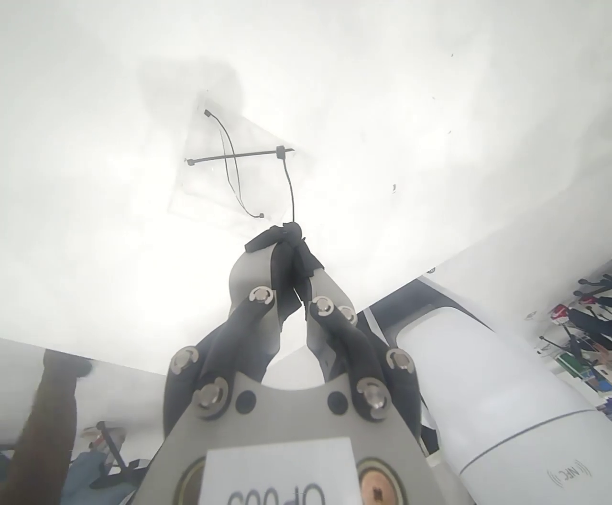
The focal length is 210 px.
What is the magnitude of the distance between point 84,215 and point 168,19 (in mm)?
175

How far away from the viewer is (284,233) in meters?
0.12

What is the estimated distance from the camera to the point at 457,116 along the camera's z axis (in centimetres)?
22.6

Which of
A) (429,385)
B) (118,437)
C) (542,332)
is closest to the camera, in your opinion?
(429,385)

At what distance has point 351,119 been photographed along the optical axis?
205 mm

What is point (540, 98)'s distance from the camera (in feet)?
0.78

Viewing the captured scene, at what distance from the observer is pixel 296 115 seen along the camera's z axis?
0.628 feet

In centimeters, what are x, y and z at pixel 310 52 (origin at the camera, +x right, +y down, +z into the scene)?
(1.2, -15.6, 16.8)

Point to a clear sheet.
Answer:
(201,195)

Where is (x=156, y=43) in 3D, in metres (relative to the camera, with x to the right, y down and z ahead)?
(-0.095, -0.143, 0.147)

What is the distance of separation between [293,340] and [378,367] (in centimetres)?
37.8

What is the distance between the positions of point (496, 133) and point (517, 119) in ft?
0.08

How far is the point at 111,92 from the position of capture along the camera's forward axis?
156 mm

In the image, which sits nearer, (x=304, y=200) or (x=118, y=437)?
(x=304, y=200)

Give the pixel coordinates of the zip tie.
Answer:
(289, 190)

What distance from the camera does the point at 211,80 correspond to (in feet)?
0.54

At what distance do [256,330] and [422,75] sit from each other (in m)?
0.26

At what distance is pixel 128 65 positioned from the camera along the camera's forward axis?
0.15 metres

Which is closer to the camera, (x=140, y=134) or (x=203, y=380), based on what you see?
(x=203, y=380)

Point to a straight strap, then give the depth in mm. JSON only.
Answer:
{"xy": [255, 154], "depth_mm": 202}
